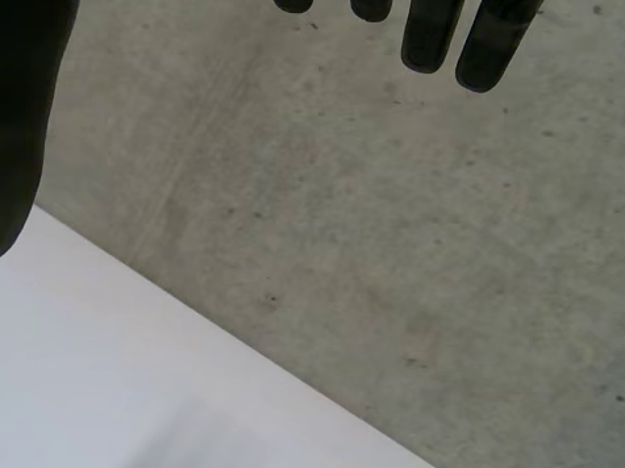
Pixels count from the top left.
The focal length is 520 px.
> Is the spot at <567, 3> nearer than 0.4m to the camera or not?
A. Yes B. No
B. No
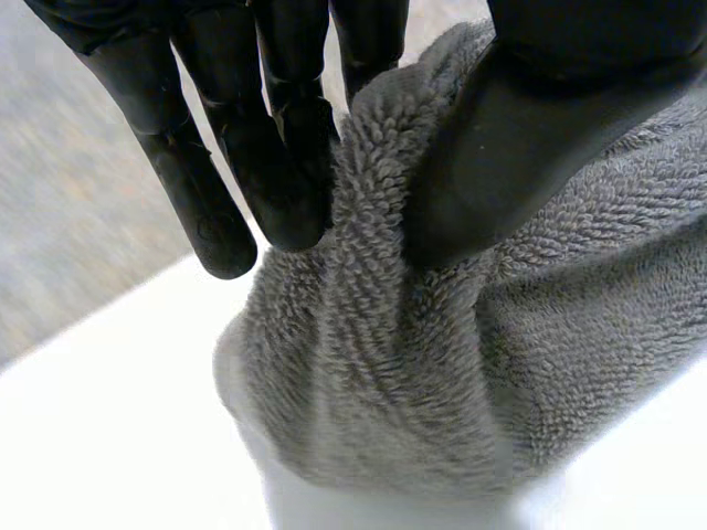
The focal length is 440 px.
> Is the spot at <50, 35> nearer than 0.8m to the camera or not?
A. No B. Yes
B. Yes
